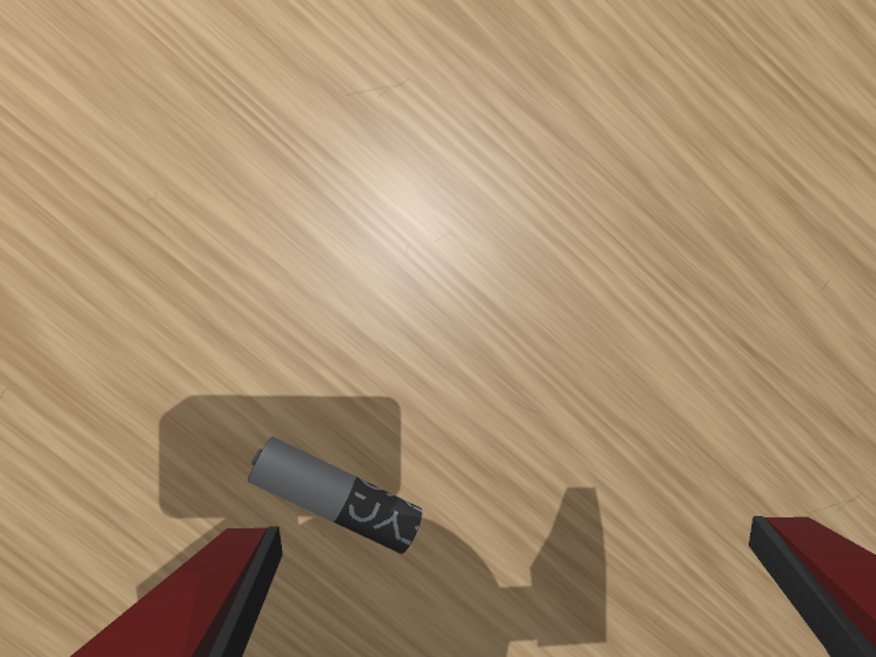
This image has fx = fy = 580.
* **fingertips to pixel 741,318:** 8.7 cm to the right, 1.3 cm up, 9.8 cm forward
* **the battery at 336,494 horizontal offset from tool tip:** 4.3 cm to the left
* **jaw tip to pixel 671,329 distance:** 11.2 cm
* **depth to the battery at 336,494:** 16.4 cm
* **pixel 508,507 approach depth from the fingertips:** 6.8 cm
